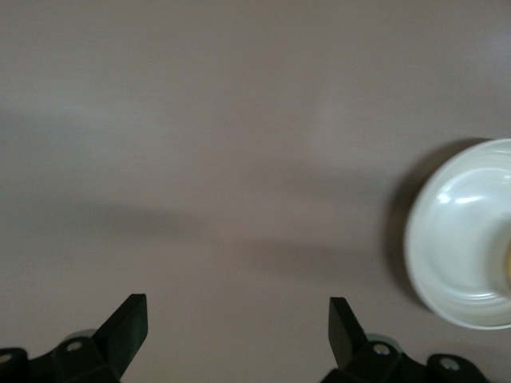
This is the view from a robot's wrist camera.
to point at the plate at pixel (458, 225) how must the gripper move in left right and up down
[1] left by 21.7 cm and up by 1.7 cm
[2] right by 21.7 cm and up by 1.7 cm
2
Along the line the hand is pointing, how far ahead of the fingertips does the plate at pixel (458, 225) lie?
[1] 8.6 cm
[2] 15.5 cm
2
